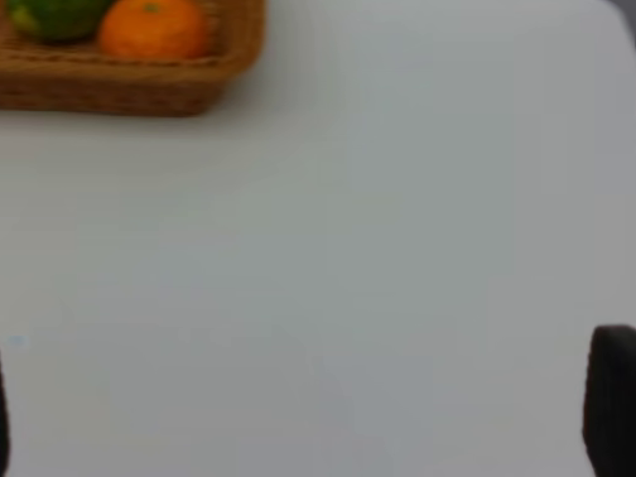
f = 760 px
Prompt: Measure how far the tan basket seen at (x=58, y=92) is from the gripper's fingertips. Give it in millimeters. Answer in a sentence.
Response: The fingertips are 436 mm from the tan basket.

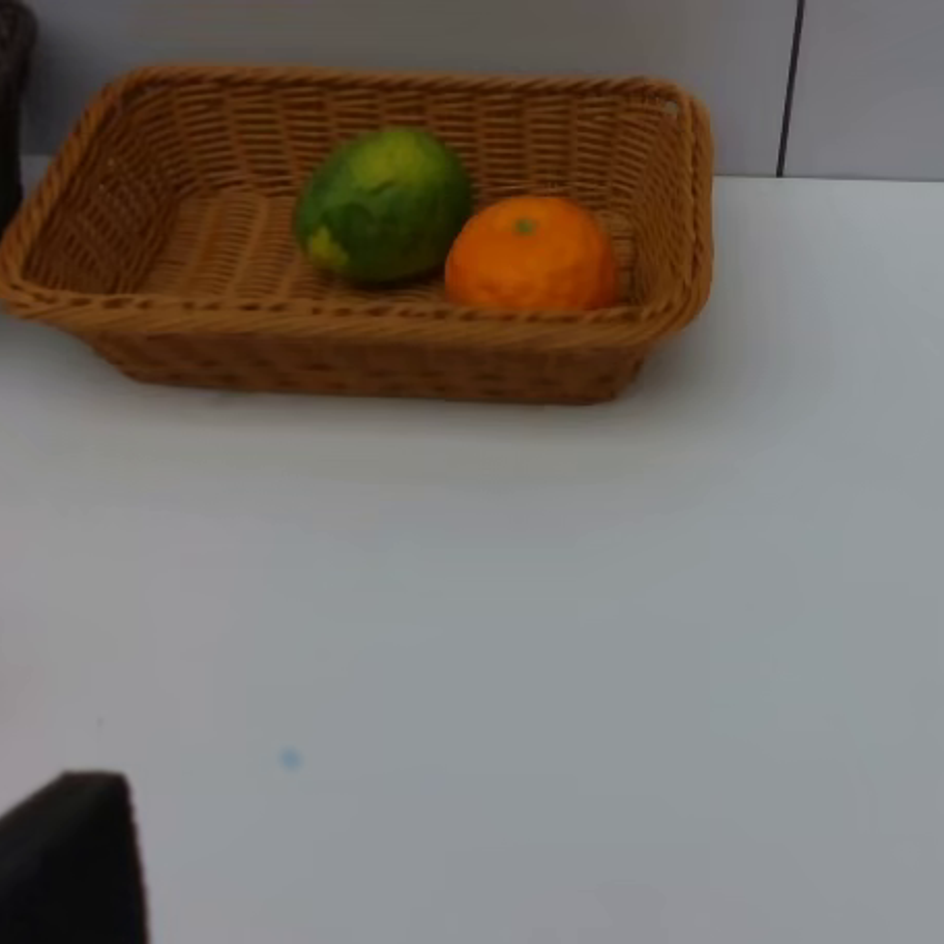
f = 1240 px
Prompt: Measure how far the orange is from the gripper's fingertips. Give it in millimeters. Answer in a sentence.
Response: The fingertips are 426 mm from the orange.

